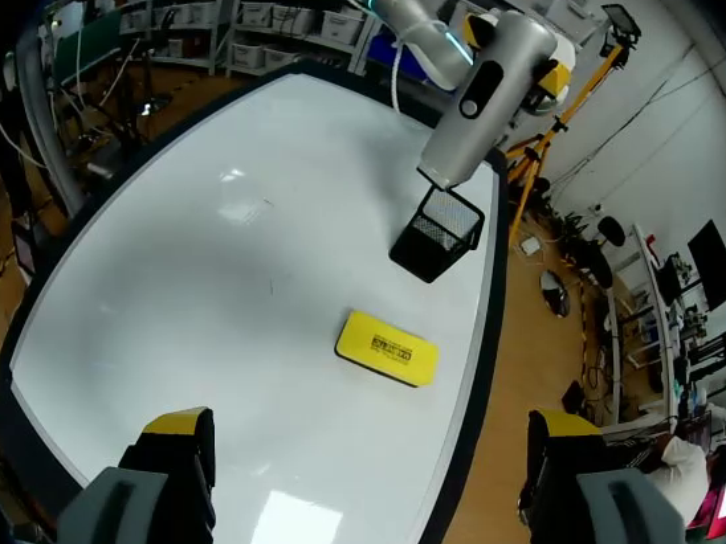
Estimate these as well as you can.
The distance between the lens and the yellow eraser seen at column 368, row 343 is 11.4 in.
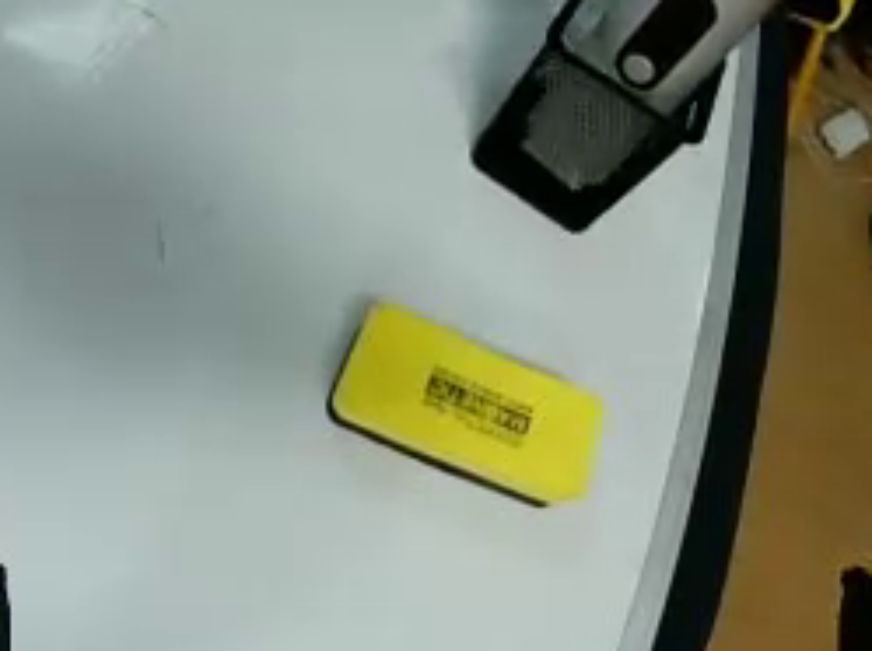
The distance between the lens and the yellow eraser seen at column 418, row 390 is 11.4 in.
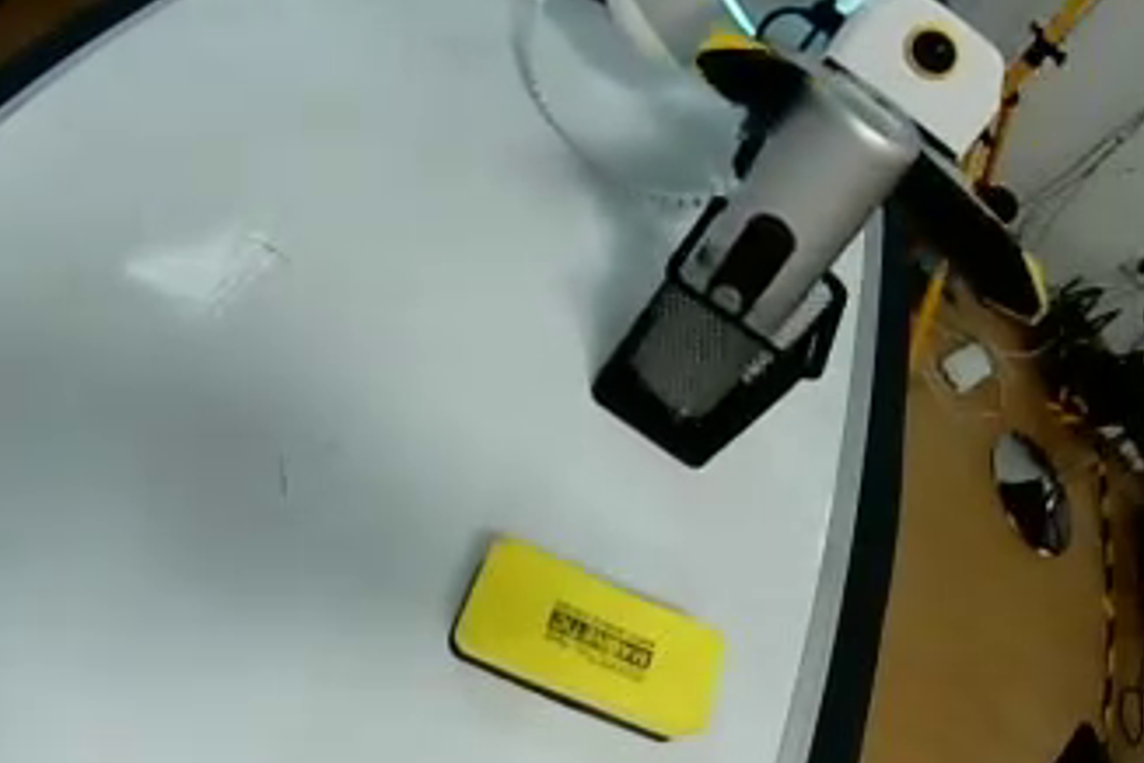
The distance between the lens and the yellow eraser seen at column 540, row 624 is 11.4 in.
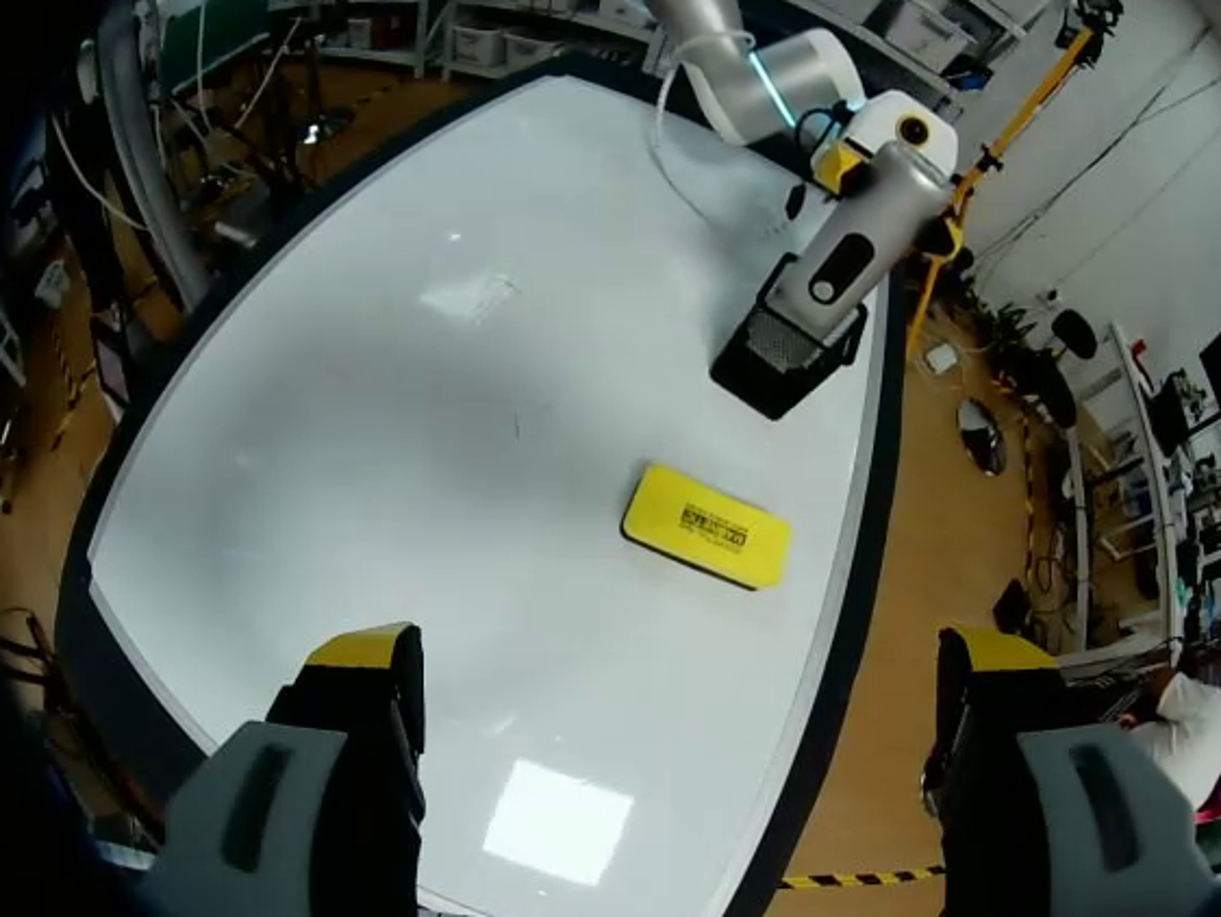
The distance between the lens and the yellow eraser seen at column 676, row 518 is 11.4 in.
